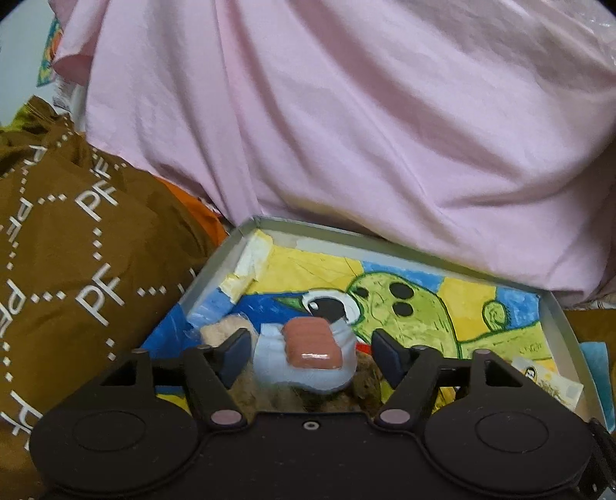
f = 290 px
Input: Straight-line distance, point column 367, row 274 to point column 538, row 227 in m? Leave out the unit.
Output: 0.213
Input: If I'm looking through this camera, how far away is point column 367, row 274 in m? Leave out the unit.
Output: 0.281
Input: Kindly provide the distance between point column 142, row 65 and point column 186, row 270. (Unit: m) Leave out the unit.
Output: 0.263
